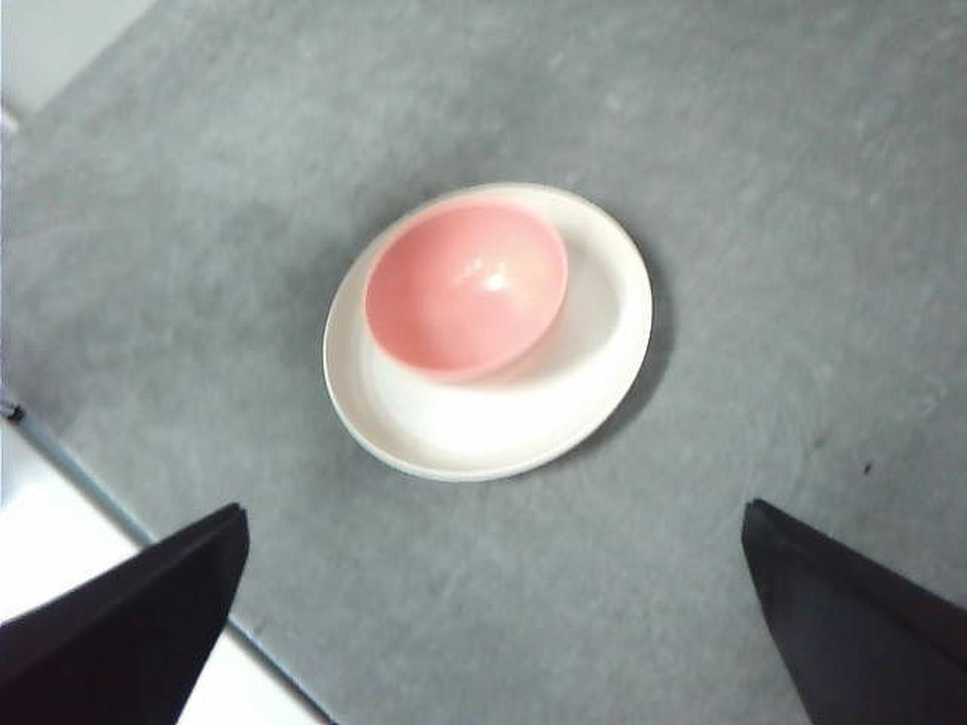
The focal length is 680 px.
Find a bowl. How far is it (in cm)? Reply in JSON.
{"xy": [469, 280], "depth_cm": 43.3}
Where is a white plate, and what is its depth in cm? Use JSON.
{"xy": [494, 426], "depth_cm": 39.4}
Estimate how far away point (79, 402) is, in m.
0.487
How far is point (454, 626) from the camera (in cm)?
35.3
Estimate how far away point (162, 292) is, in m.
0.516
